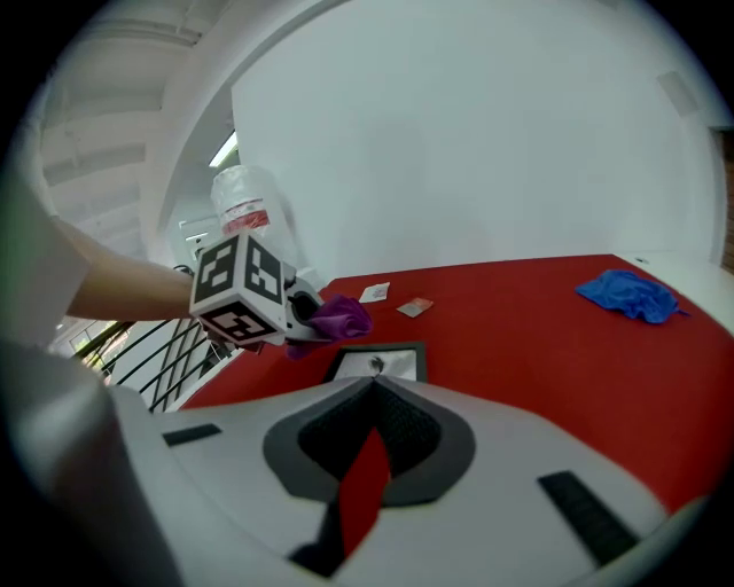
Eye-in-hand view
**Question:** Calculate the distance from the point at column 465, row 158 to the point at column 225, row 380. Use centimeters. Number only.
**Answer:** 88.8

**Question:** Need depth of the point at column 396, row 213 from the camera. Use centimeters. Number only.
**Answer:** 58.3

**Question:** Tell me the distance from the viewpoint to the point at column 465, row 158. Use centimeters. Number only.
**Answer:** 42.9

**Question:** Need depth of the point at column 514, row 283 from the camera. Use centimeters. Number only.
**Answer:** 37.3

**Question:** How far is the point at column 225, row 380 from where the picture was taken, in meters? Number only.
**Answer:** 0.295

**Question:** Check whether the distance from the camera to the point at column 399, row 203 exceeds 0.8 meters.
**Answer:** No.

